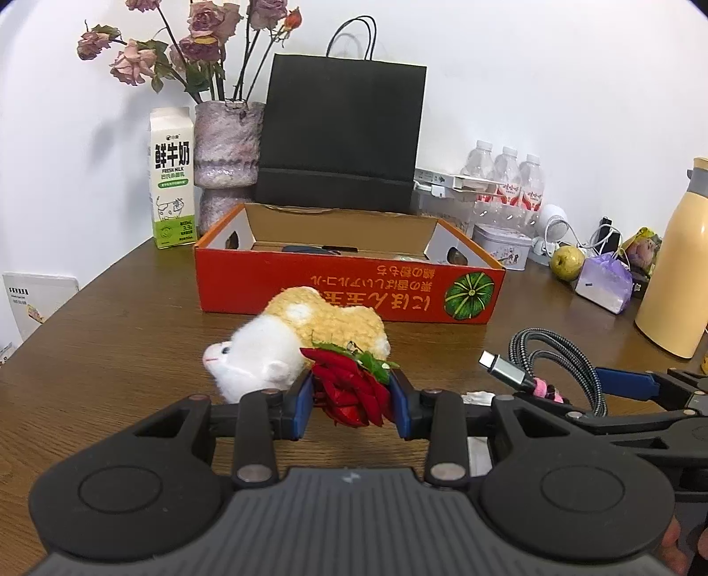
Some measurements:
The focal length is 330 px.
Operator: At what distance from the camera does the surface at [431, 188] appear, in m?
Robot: About 0.511 m.
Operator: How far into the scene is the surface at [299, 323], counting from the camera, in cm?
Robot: The depth is 23.6 cm.
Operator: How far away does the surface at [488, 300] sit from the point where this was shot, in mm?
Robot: It's roughly 347 mm from the lens.
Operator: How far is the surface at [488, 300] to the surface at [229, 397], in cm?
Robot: ~28.3 cm
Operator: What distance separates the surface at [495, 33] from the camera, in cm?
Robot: About 47.8 cm from the camera.
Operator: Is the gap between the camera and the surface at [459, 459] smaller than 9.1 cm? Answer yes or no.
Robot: Yes.
